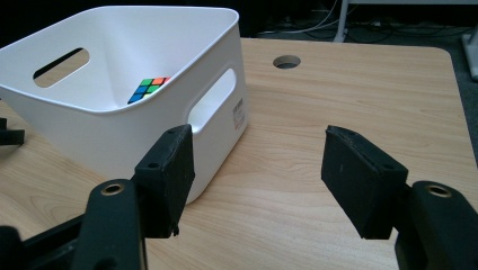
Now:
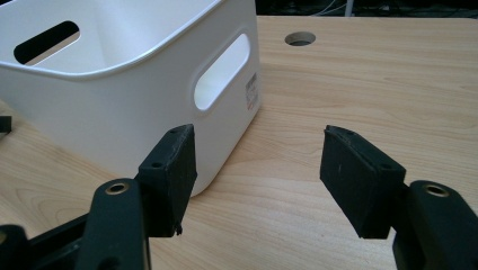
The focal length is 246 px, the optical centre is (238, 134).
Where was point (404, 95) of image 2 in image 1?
[372, 116]
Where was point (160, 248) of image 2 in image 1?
[157, 248]
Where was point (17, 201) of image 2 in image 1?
[31, 207]
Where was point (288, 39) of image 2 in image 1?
[276, 62]
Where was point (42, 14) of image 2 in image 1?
[58, 43]
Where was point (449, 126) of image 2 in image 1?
[407, 145]
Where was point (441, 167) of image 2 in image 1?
hidden
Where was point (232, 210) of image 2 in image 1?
[220, 216]
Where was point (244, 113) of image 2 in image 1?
[231, 132]
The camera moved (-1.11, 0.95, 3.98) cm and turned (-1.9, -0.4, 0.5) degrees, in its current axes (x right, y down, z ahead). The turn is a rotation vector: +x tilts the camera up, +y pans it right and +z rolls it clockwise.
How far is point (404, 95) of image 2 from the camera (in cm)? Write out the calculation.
Match in image 1: (372, 116)
Lens distortion: small
Without the rotation = (372, 116) rotated by (1.9, 0.4, -0.5) degrees = (374, 107)
Parallax in x = 374 - 404 = -30 px
Pixels from centre = 374 - 238 = 136 px
Depth = (focal length * move right - pixels from centre * move ahead) / parallax = (246 * (-1.11) - 136 * 3.98) / (-30) = (-273.06 - 541.28) / (-30) = -814.34 / (-30) = 27.1 cm
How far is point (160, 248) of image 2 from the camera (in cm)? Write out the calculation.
Match in image 1: (157, 248)
Lens distortion: small
Without the rotation = (157, 248) rotated by (1.9, 0.4, -0.5) degrees = (161, 239)
Parallax in y = 239 - 248 = -9 px, too small to triangulate
Depth by eye ≈ 20.5 cm
